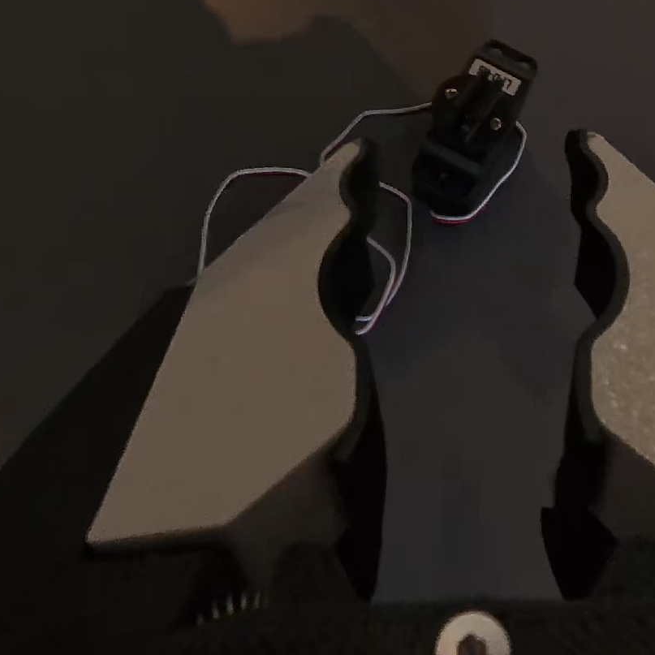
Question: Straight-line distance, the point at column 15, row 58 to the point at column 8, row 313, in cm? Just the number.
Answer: 8.6

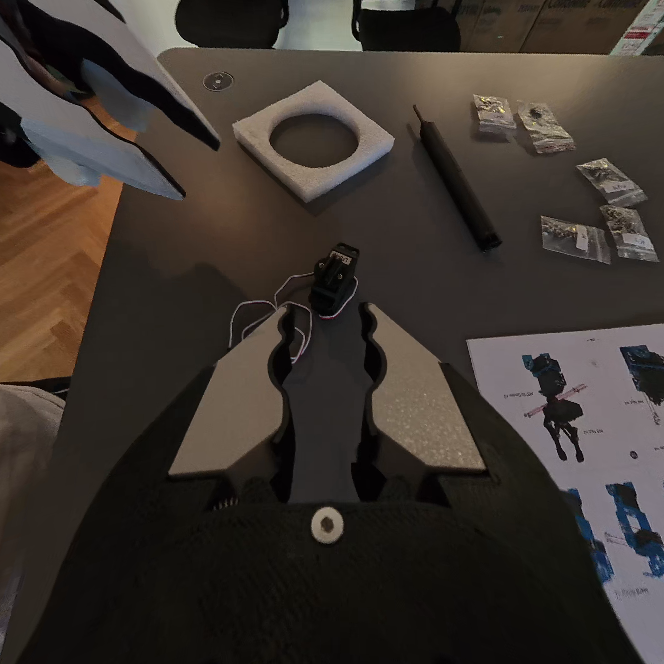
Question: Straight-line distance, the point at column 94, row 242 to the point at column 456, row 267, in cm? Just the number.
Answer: 184.7

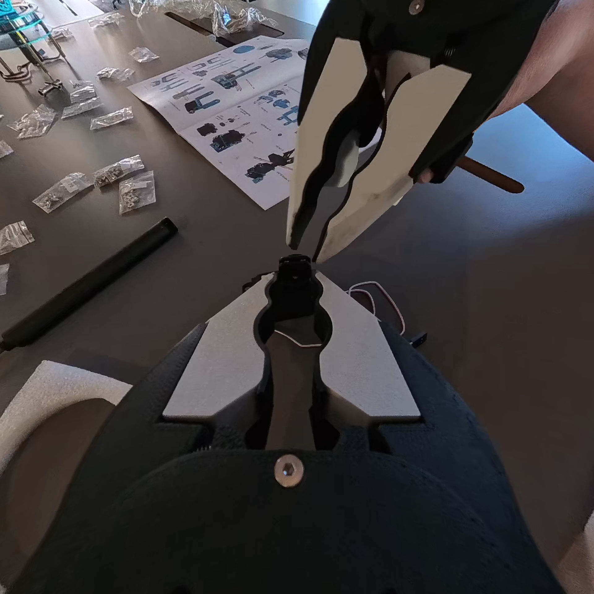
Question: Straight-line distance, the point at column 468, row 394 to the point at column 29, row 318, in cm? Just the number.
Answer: 32.2

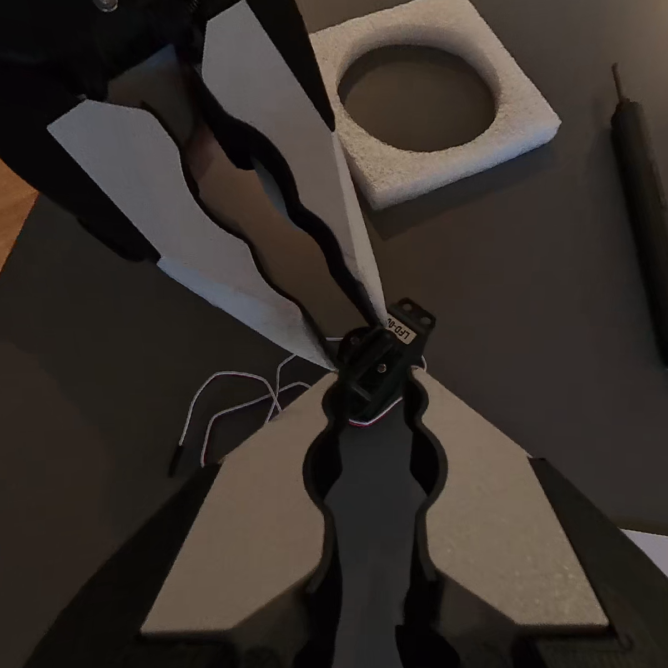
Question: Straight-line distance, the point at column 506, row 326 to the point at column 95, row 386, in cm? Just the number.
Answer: 19.8

